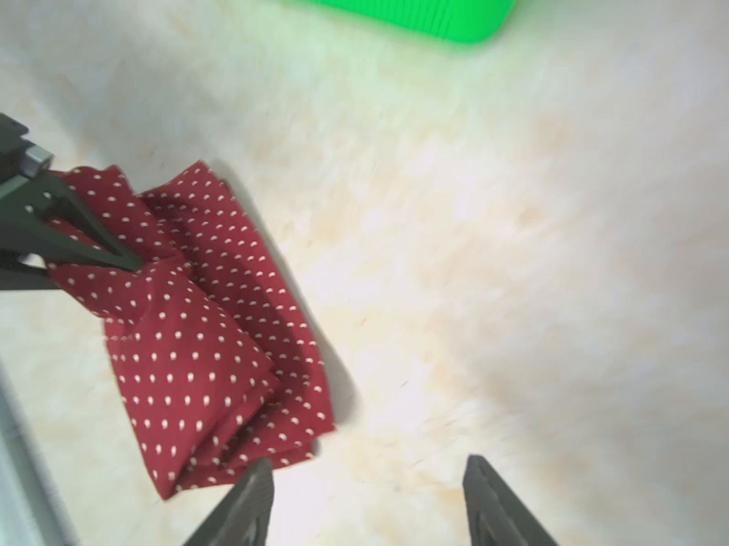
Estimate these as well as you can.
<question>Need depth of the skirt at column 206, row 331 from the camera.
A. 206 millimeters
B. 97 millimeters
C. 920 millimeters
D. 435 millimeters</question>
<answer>A.</answer>
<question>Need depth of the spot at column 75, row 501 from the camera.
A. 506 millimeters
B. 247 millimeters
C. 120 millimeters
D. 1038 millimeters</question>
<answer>B.</answer>
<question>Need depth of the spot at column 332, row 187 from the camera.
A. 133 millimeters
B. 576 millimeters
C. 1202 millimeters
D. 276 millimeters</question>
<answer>D.</answer>
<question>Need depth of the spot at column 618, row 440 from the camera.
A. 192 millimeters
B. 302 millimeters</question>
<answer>A.</answer>
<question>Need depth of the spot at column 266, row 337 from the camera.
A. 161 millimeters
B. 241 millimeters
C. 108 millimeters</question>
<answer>B.</answer>
